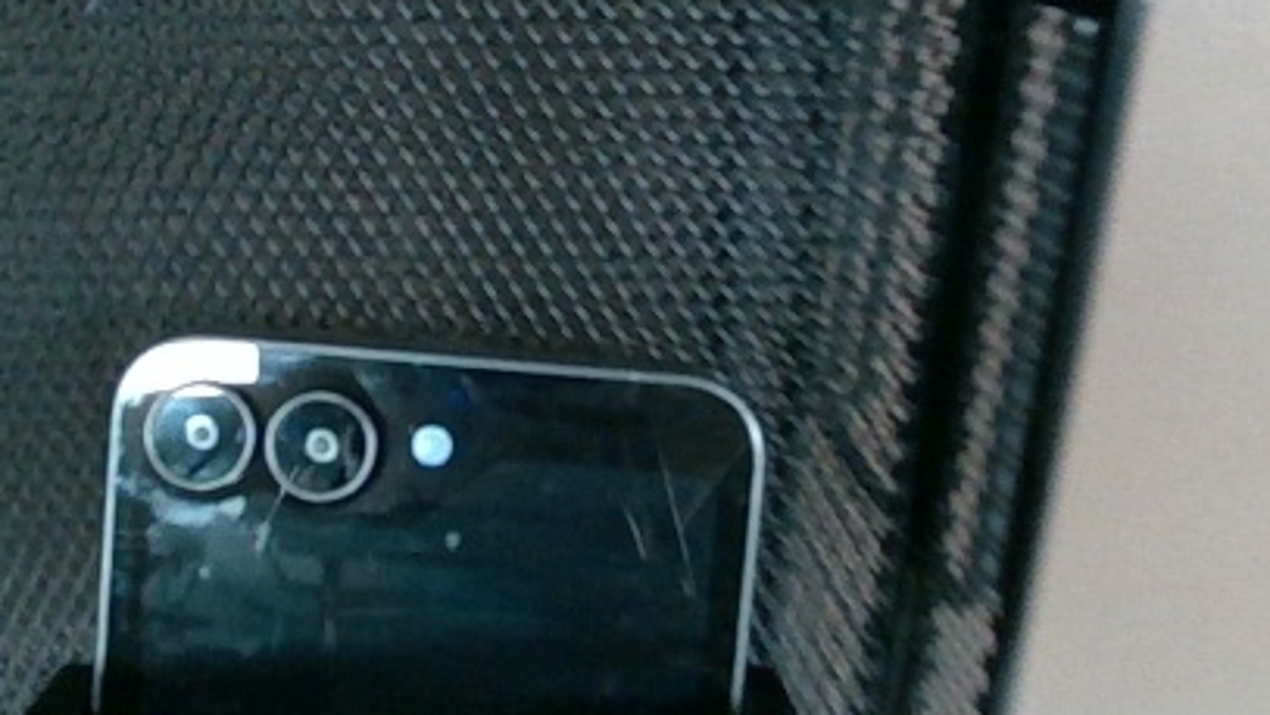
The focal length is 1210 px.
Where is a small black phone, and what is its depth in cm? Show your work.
Pixel: (429, 613)
Edges: (99, 673), (737, 710)
Size in the image = √((737 - 99)² + (710 - 673)²) = 639 px
Actual size ≈ 7.3 cm
Depth = focal length × actual size / size in the image = 1210 × 7.3 / 639 = 13.8 cm
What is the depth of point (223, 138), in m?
0.265
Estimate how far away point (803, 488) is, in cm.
22.3
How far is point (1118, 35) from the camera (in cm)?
12.1
